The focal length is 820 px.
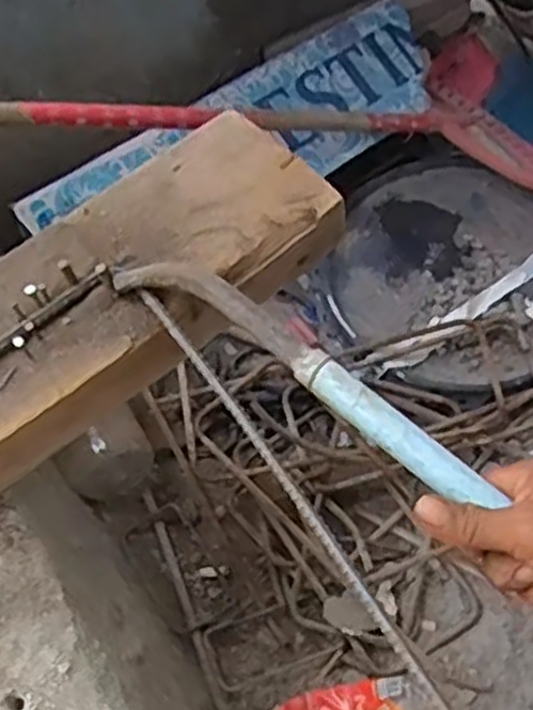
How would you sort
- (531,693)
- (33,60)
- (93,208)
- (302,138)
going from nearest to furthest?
(93,208), (531,693), (33,60), (302,138)

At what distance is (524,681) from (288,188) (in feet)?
1.57

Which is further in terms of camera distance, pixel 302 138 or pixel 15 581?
pixel 302 138

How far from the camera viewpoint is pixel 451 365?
32.47 inches

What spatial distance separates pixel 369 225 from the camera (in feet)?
3.01

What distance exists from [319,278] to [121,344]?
1.385ft

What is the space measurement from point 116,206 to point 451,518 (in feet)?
0.96

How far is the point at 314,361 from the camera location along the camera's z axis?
45.7cm

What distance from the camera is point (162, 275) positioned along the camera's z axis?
495 mm

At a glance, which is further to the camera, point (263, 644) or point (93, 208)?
point (263, 644)

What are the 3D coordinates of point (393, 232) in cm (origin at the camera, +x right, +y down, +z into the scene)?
(14.0, -13.1, 91.4)

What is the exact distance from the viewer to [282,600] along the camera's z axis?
29.69 inches

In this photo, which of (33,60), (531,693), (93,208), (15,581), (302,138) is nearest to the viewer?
(15,581)

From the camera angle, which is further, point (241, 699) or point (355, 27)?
point (355, 27)

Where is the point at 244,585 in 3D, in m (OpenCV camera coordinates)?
(-0.022, 0.221, 0.765)

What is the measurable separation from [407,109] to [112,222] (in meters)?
0.49

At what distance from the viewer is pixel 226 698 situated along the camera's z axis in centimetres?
70.5

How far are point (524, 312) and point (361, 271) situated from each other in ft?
0.58

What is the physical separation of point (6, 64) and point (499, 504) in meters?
0.62

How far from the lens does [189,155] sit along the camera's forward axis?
0.56 meters

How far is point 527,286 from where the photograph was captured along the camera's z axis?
0.86 meters

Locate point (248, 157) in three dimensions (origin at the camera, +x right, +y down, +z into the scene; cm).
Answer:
(-1.0, -12.4, 55.2)

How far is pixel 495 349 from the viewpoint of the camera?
0.83 metres
